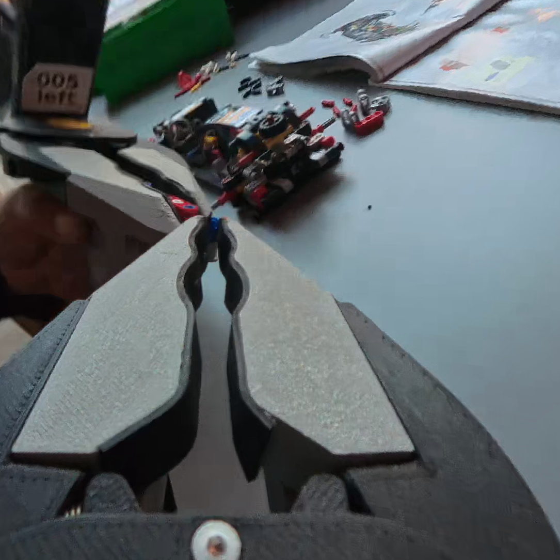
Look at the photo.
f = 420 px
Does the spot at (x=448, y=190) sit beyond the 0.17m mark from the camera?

Yes

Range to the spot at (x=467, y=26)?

0.404m

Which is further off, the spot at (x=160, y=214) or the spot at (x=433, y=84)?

The spot at (x=433, y=84)

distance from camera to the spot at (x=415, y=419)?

0.076m

